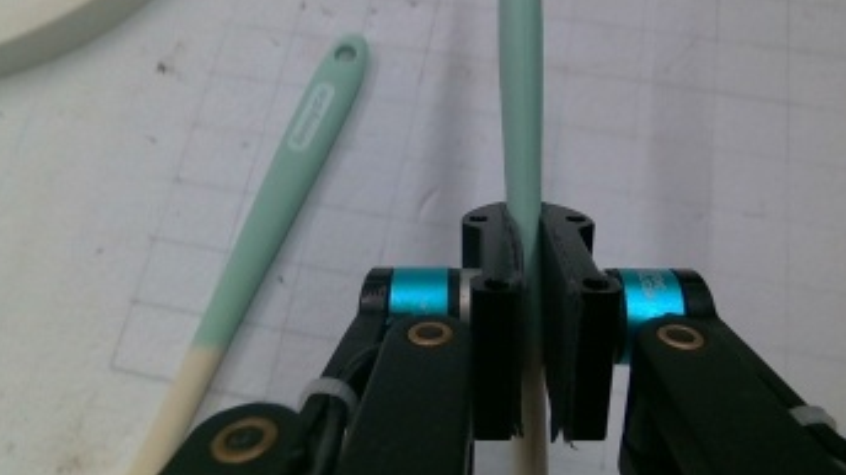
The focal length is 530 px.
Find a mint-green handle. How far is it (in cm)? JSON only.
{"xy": [330, 94], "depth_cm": 16.8}
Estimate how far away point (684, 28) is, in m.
0.179
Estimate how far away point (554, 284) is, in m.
0.082
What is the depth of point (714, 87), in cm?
17.3
